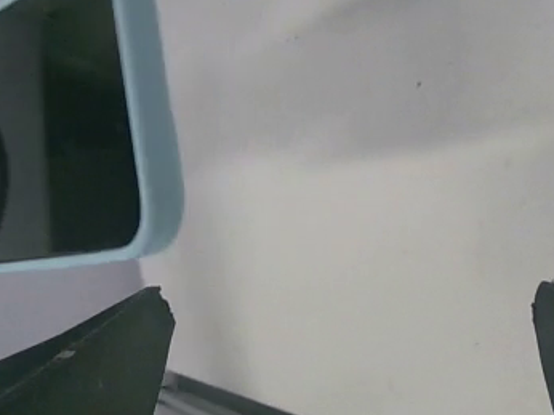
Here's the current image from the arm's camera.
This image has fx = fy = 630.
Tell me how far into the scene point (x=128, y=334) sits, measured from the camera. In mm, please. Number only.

124

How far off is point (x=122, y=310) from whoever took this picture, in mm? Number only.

125

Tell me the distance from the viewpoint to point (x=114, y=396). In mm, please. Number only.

117

